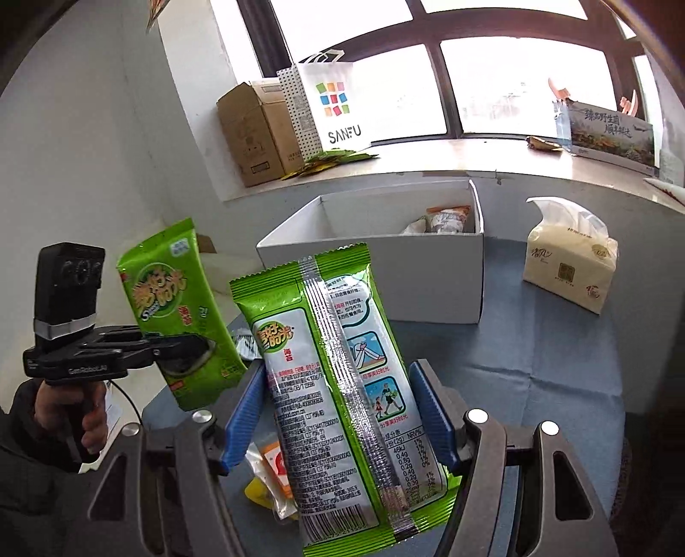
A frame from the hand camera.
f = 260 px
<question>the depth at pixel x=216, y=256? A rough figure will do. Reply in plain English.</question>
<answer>1.15 m, roughly.</answer>
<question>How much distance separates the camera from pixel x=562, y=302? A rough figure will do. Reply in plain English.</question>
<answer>0.26 m from the camera.</answer>
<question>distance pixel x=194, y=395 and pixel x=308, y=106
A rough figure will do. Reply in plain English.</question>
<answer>Looks like 0.88 m.</answer>
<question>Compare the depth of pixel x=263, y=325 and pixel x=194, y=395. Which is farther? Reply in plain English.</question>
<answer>It would be pixel x=194, y=395.</answer>
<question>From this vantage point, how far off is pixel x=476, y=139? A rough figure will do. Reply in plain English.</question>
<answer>The camera is 0.68 m from pixel x=476, y=139.</answer>
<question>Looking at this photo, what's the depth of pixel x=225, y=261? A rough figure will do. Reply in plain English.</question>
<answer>Pixel x=225, y=261 sits about 1.05 m away.</answer>
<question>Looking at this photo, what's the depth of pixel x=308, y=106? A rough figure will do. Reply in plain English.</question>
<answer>0.70 m or so.</answer>
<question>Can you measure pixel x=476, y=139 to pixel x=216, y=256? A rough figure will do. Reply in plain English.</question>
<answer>About 1.19 m apart.</answer>
